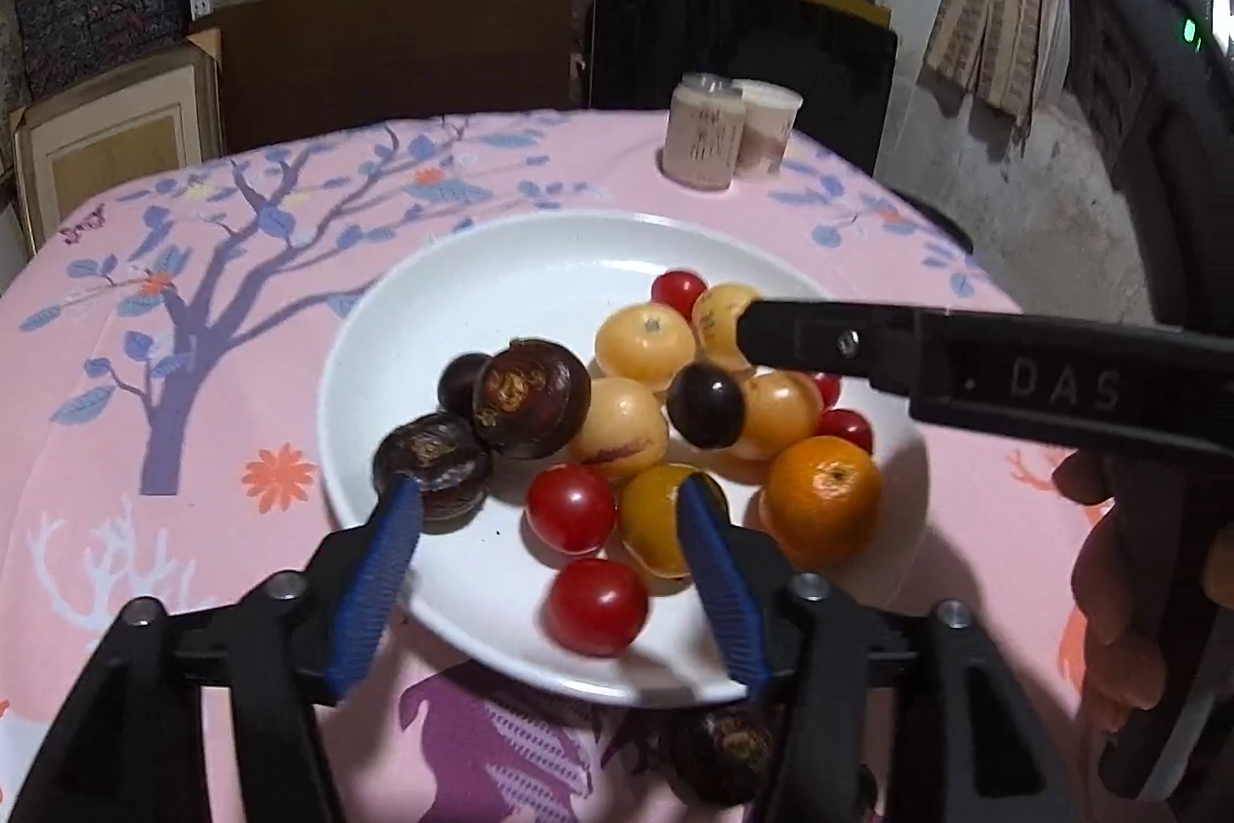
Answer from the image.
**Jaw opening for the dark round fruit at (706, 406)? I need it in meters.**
About 0.028 meters across.

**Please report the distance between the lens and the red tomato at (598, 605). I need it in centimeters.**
13.6 centimeters from the camera.

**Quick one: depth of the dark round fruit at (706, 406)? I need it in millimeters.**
Roughly 170 millimeters.

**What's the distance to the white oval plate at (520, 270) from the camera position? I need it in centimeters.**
About 27.9 centimeters from the camera.

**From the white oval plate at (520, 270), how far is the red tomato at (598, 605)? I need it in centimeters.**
~18.7 centimeters

